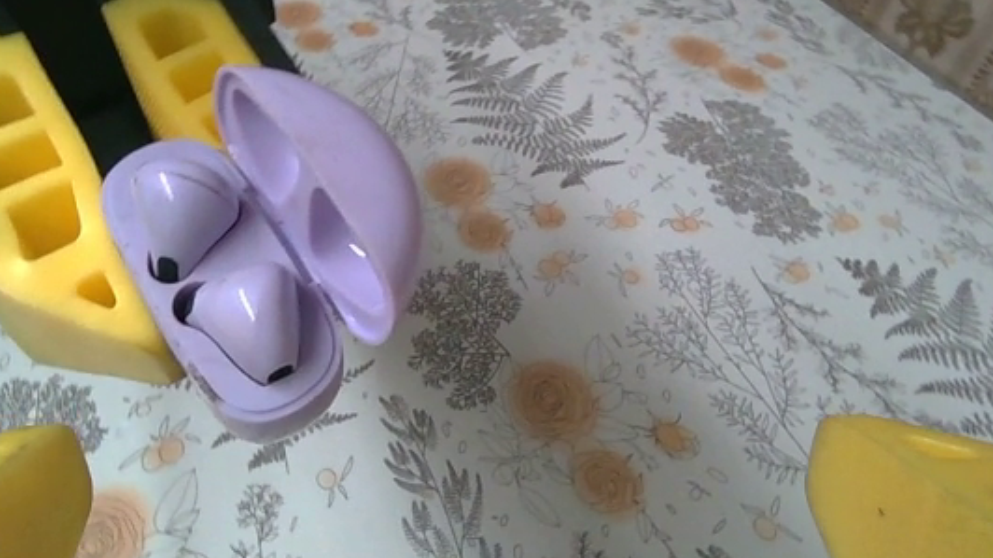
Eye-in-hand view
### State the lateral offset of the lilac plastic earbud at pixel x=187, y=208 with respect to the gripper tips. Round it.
4 centimeters to the left to line up with the lilac plastic earbud at pixel x=187, y=208.

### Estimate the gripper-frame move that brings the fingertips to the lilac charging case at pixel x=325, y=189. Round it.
The fingertips need to go 2 centimeters to the left, 3 centimeters up and 2 centimeters forward.

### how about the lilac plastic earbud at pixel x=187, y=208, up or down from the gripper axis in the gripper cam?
Should be up.

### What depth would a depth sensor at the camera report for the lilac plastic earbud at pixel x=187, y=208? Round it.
10 centimeters, roughly.

